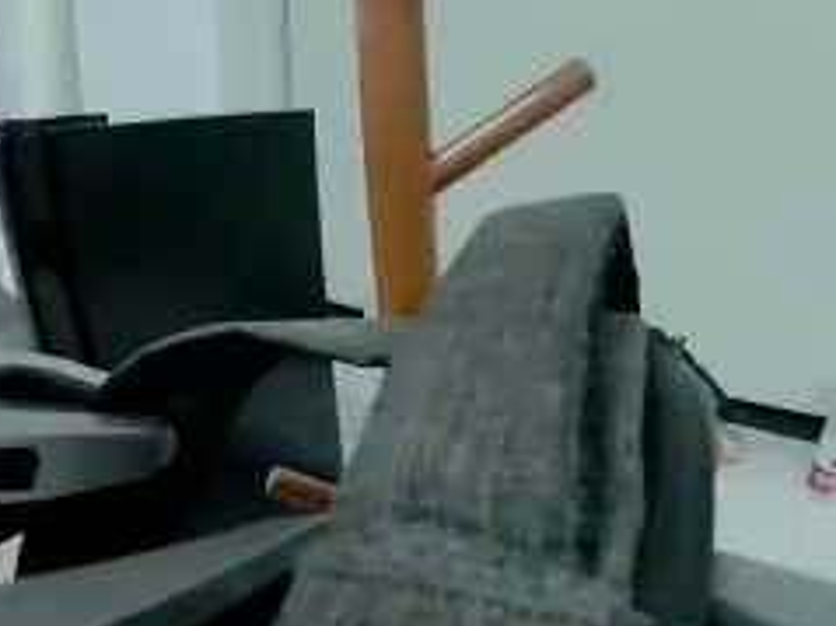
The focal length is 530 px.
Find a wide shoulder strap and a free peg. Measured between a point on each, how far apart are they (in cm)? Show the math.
Wide shoulder strap: at (501, 435), depth ≈ 7.6 cm
Free peg: at (515, 127), depth ≈ 24.1 cm
Difference in the image plane ≈ 9.2 cm
Depth difference = 24.1 - 7.6 = 16.5 cm
Straight-line distance = sqrt(difference in the image plane^2 + depth difference^2) = sqrt(9.2^2 + 16.5^2) = 18.9 cm
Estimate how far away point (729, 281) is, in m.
0.910
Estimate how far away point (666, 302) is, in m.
0.986
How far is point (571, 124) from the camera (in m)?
0.993
